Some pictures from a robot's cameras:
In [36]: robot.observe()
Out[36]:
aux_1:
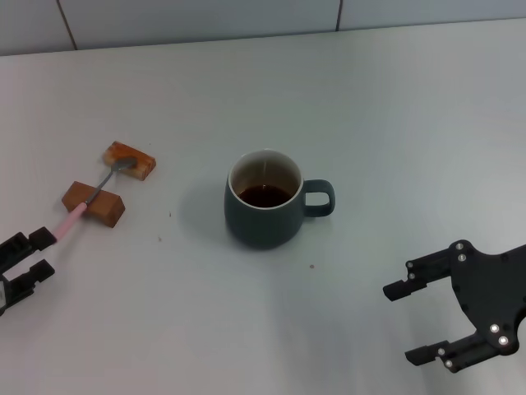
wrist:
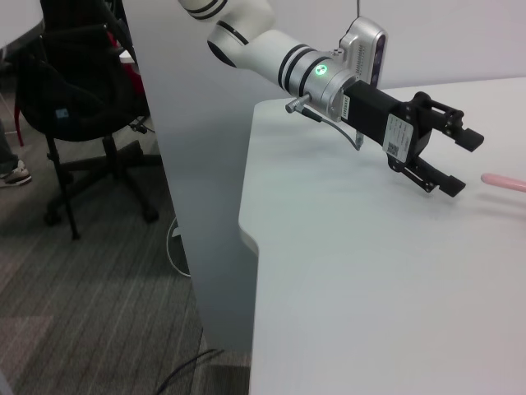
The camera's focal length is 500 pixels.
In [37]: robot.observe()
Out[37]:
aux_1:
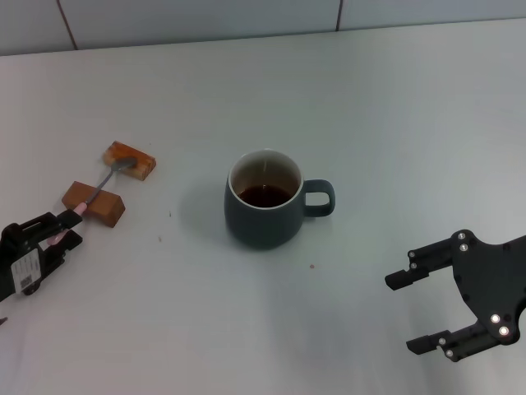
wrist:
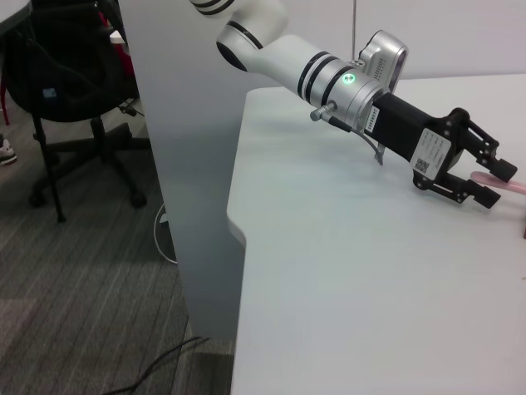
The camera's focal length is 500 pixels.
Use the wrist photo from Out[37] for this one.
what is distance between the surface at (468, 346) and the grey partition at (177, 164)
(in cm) Close to 74.1 centimetres.
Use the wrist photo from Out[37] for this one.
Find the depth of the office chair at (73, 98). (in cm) 177.1 centimetres from the camera.
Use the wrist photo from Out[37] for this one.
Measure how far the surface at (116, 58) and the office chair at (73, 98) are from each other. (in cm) Estimated: 21.6 centimetres.
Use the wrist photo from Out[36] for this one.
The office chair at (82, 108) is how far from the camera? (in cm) 175.8 centimetres.
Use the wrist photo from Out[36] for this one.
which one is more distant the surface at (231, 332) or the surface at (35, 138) The farther one is the surface at (35, 138).
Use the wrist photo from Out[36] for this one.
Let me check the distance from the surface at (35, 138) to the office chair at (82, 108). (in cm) Looks like 124.4 centimetres.
